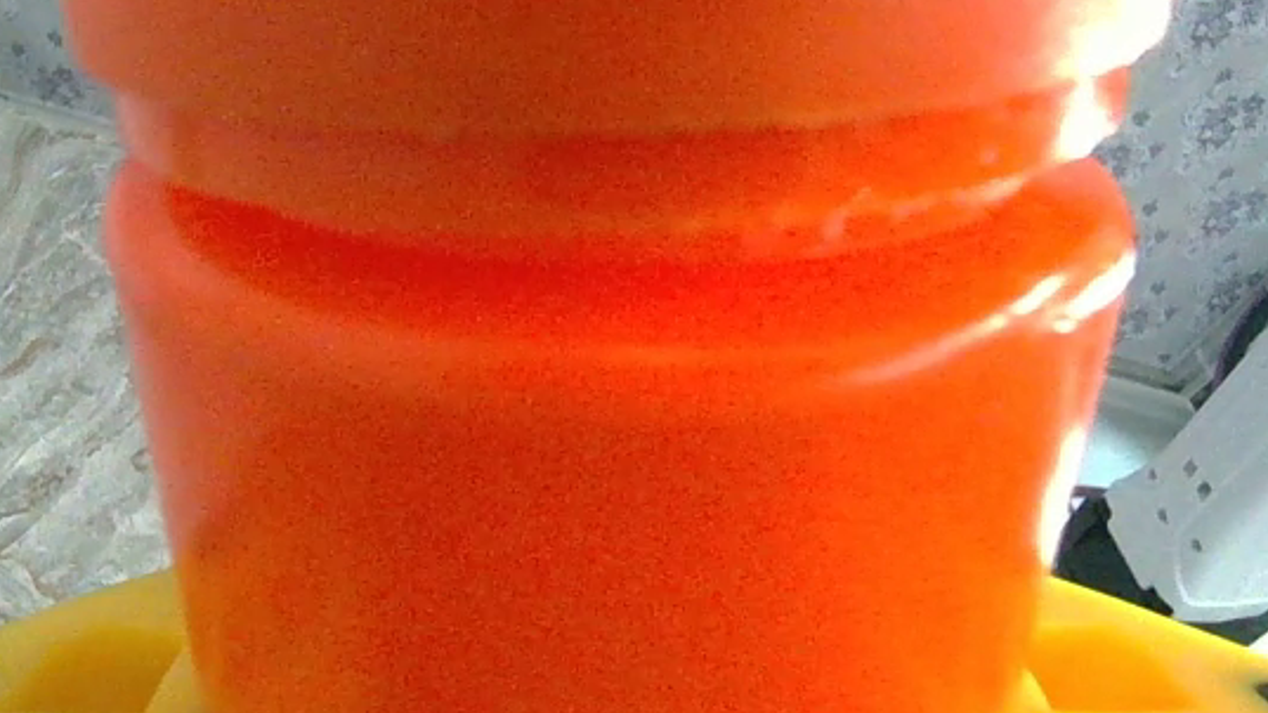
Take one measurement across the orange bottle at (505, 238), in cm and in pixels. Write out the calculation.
Physical size ≈ 5.9 cm
Endpoints: (109, 238), (1127, 238)
Apparent size = 1127 - 109 = 1018 px
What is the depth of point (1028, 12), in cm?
4.7
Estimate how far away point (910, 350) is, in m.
0.046
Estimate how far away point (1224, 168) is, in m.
0.646
